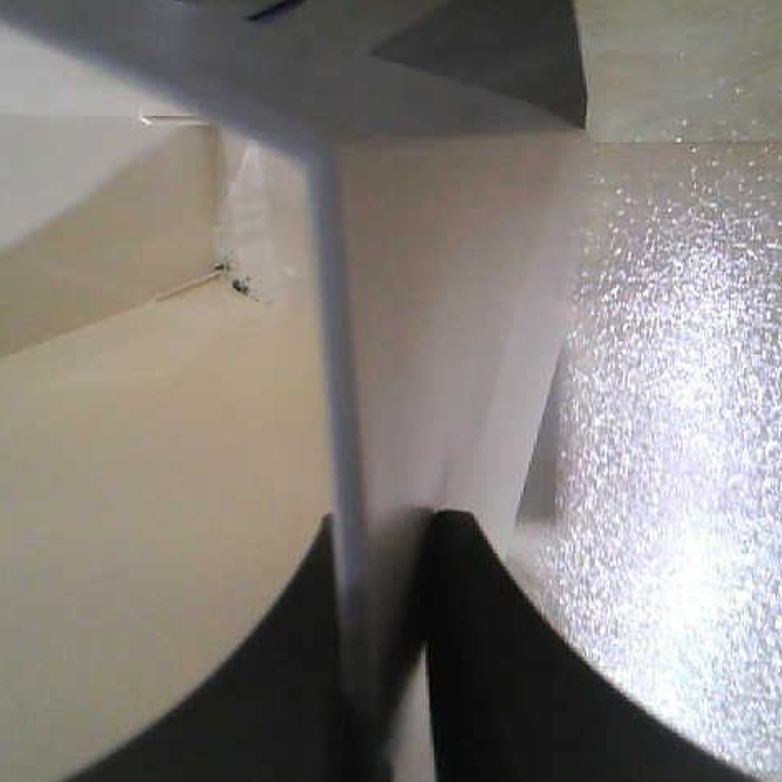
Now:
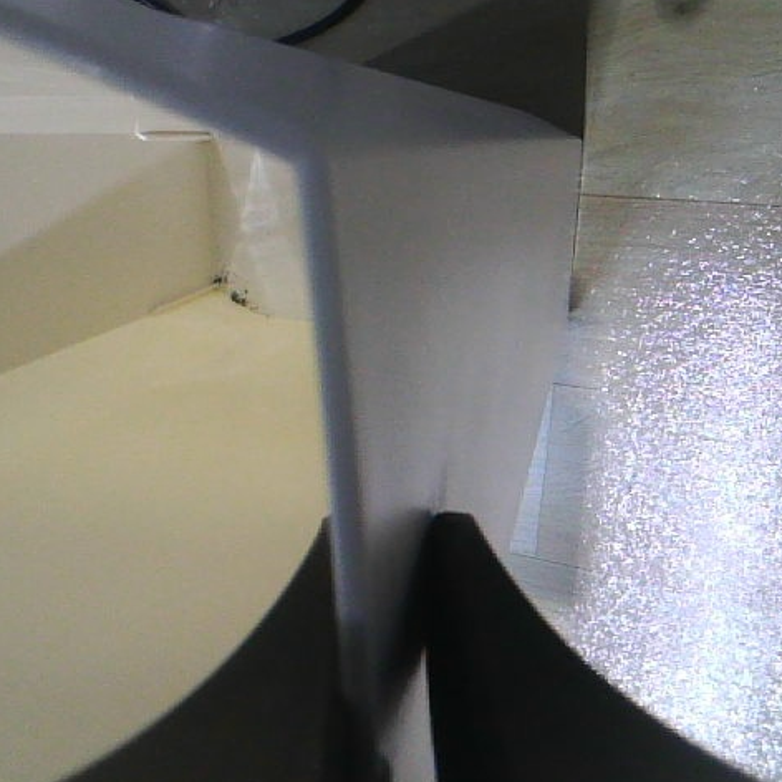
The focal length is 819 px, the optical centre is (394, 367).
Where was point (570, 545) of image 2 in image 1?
[549, 471]
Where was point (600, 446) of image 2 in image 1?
[572, 376]
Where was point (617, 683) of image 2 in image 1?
[598, 594]
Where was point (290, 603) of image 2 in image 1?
on the gripper
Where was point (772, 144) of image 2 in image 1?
[709, 88]
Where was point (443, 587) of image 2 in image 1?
on the gripper
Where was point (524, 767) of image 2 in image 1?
on the gripper
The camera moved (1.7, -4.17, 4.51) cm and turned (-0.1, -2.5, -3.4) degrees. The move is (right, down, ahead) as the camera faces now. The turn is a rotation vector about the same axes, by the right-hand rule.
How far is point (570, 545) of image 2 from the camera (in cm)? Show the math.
Match in image 1: (549, 471)
Lens distortion: small
Without the rotation = (549, 471) rotated by (0.1, 2.5, 3.4) degrees = (580, 481)
Disparity in y = 481 - 545 = -64 px
Pixels from centre = 481 - 367 = 114 px
Depth = (focal length · move down - pixels from centre · move ahead) / disparity = (819 · (-4.17) - 114 · 4.51) / (-64) = (-3415.23 - 514.14) / (-64) = -3929.37 / (-64) = 61.4 cm
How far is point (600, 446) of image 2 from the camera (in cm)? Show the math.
Match in image 1: (572, 376)
Lens distortion: small
Without the rotation = (572, 376) rotated by (0.1, 2.5, 3.4) degrees = (609, 386)
Disparity in y = 386 - 446 = -60 px
Pixels from centre = 386 - 367 = 19 px
Depth = (focal length · move down - pixels from centre · move ahead) / disparity = (819 · (-4.17) - 19 · 4.51) / (-60) = (-3415.23 - 85.69) / (-60) = -3500.92 / (-60) = 58.3 cm
